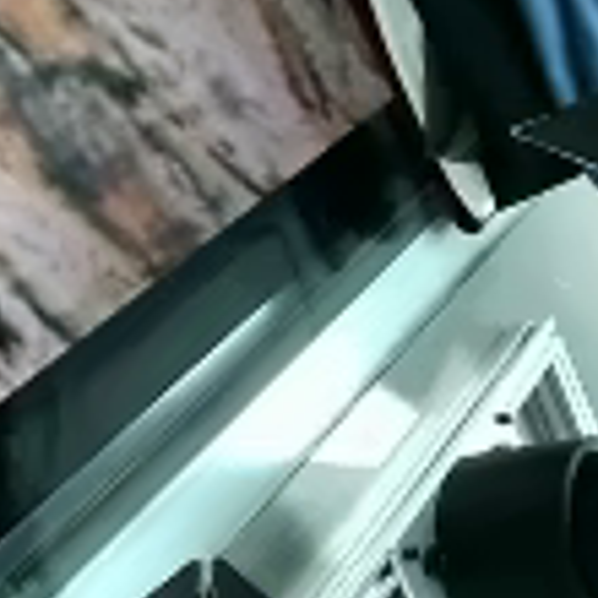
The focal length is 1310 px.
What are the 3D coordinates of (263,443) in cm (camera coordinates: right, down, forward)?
(-1.6, 6.6, 59.8)

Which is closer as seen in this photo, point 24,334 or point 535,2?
point 24,334

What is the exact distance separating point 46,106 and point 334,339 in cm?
19.8

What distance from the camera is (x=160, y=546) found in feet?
1.722

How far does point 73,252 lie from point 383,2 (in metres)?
0.293

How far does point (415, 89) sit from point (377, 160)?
2.32 inches

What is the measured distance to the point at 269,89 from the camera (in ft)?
2.206

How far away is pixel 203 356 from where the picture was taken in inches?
23.35

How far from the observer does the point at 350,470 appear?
648 millimetres

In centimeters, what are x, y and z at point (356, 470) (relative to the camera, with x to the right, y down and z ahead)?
(2.9, 8.6, 65.2)

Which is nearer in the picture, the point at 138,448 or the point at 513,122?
the point at 138,448

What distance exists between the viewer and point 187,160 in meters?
0.610

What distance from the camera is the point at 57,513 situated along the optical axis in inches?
19.74

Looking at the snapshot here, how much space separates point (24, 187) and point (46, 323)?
0.183 feet

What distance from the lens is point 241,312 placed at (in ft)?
2.037

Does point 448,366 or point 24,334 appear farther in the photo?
point 448,366

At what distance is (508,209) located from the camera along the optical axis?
2.781 ft

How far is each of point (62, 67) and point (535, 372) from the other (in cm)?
36.8

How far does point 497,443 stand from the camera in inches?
29.27

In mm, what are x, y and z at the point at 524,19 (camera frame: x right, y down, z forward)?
(122, -151, 736)

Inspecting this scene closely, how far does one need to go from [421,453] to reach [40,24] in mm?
300
